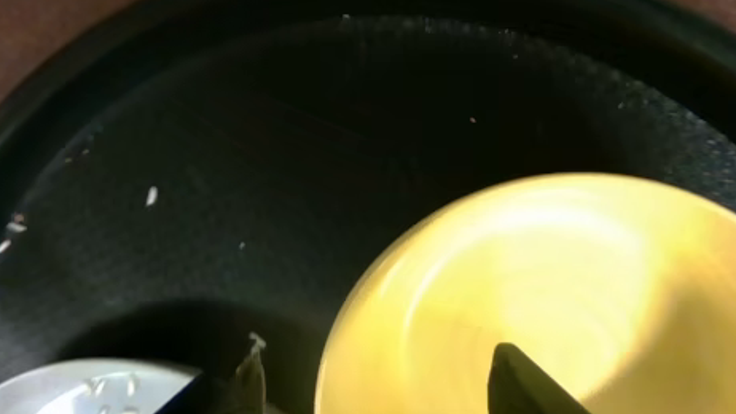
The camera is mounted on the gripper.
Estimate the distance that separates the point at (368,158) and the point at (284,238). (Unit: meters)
0.040 meters

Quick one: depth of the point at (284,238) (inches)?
7.0 inches

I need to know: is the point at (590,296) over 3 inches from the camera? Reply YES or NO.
YES

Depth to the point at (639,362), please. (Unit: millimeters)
157 millimeters

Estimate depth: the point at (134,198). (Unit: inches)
7.3 inches

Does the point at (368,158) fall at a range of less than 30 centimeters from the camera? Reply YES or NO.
YES

